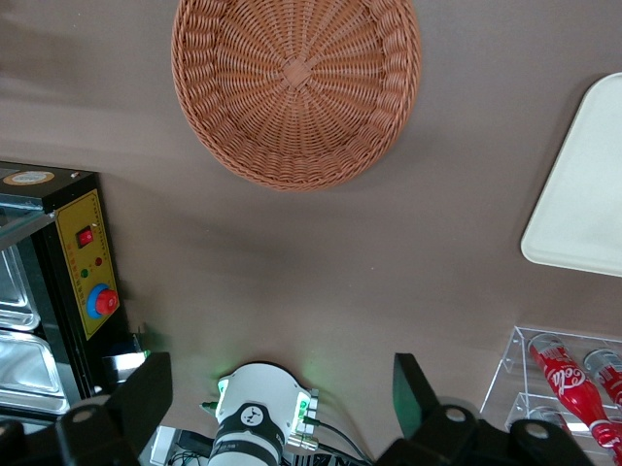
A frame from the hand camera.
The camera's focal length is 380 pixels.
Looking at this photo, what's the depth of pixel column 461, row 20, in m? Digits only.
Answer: 0.446
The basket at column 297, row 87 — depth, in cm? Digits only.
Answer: 49.2
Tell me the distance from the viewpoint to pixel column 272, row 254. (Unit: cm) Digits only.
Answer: 62.3
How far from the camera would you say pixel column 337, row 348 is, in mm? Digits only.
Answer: 697
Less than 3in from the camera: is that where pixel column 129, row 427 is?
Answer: no
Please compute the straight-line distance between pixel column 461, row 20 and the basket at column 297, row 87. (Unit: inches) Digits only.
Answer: 8.3
